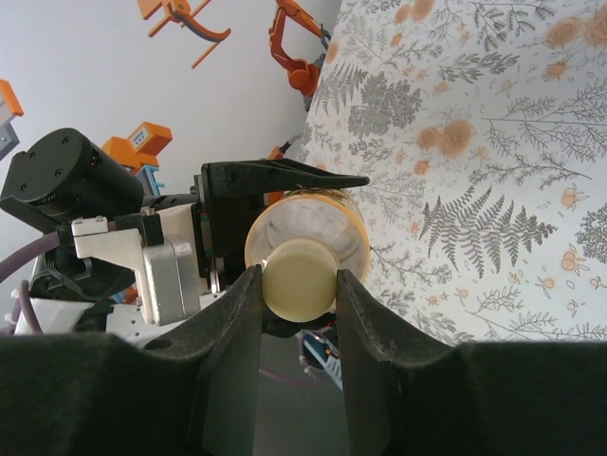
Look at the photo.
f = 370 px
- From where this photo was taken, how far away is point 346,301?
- about 0.109 m
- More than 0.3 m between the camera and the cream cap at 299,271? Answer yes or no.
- no
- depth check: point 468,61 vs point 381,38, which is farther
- point 381,38
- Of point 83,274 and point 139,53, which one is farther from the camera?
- point 139,53
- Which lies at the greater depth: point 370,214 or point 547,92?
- point 370,214
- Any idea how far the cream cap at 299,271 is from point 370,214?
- about 0.438 m
